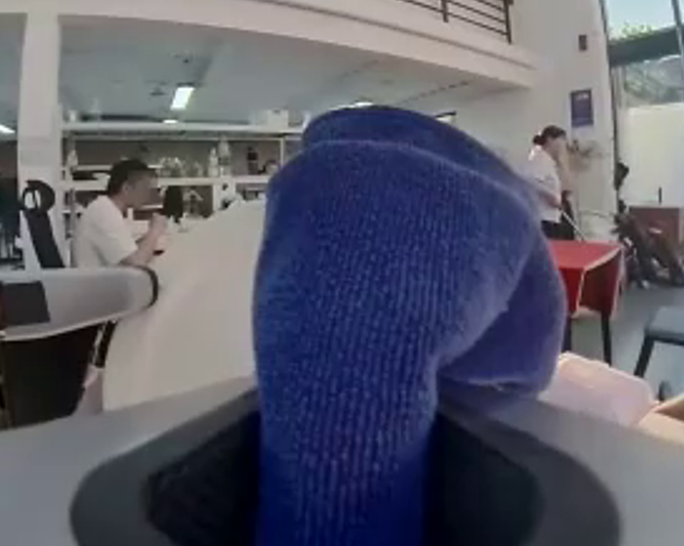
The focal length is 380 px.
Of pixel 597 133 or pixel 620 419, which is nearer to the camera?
pixel 620 419

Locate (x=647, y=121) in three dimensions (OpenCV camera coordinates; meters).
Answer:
(3.502, -1.558, 3.347)

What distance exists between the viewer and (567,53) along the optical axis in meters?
3.760

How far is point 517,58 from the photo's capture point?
4.038m

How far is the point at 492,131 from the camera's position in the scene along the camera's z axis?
16.480 ft

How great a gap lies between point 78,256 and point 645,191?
515.7 centimetres

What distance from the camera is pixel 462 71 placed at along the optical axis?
3.754 m

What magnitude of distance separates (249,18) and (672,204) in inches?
185.24

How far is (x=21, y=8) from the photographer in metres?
1.726

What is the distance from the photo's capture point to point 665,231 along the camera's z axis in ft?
10.647

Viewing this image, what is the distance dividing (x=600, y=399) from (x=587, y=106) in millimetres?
4717

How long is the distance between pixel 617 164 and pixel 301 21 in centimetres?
374.1

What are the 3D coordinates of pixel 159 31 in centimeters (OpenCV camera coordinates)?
(-149.1, -186.3, 243.2)

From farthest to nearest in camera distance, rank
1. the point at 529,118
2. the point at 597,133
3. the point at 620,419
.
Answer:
1. the point at 529,118
2. the point at 597,133
3. the point at 620,419

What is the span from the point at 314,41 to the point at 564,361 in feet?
10.499

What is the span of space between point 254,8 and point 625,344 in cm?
371.4

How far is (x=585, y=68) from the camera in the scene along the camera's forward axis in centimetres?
363.8

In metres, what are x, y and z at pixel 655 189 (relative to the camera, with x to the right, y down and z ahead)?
(3.542, -0.787, 3.468)

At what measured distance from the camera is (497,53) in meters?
3.877

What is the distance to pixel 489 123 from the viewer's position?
5.037m

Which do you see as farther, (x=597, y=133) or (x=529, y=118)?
(x=529, y=118)

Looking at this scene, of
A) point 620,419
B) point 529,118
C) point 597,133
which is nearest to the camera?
point 620,419
